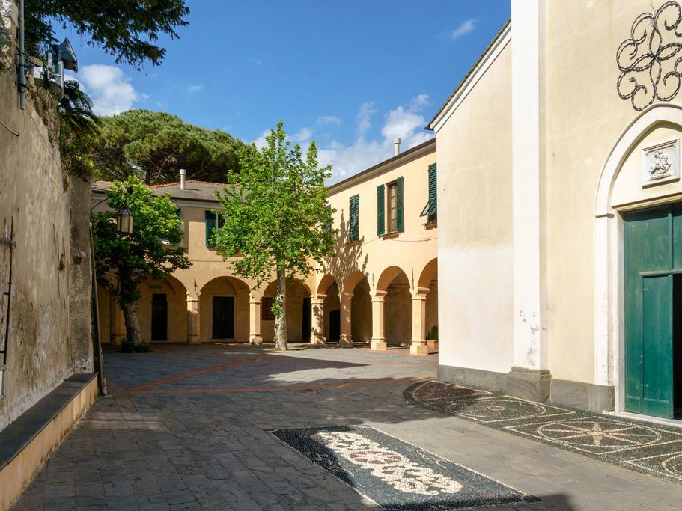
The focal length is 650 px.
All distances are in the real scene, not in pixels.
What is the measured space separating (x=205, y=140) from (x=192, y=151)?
63.4 inches

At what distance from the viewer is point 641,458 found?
20.9 ft

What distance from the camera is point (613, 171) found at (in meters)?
9.02

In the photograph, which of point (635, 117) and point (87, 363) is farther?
point (87, 363)

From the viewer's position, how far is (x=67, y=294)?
9670mm

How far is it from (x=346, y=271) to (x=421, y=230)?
6.04 m

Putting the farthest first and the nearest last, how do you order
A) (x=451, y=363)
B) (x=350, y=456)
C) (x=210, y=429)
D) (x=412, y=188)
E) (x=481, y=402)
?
(x=412, y=188)
(x=451, y=363)
(x=481, y=402)
(x=210, y=429)
(x=350, y=456)

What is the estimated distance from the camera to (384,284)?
77.2ft

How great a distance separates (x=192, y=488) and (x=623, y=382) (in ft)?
20.6

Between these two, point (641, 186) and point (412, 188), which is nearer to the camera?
point (641, 186)

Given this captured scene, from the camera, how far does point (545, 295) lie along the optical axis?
1014 cm

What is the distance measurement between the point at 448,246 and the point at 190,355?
1127 centimetres

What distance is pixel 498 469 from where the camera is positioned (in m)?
6.18

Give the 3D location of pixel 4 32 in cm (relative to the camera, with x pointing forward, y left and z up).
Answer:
(588, 301, 200)

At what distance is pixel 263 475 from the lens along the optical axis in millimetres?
5866

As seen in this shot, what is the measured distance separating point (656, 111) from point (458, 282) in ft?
17.0

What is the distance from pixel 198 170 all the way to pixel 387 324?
16370 millimetres

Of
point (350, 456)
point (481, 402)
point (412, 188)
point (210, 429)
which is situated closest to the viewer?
point (350, 456)

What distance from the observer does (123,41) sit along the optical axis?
12564mm

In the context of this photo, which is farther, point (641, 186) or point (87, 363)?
point (87, 363)

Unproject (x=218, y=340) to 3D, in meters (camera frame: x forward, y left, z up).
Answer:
(29.59, 5.58, -3.89)

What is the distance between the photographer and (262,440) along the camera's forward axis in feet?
24.3

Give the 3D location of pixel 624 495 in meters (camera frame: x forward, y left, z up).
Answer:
(5.28, -2.34, -1.98)
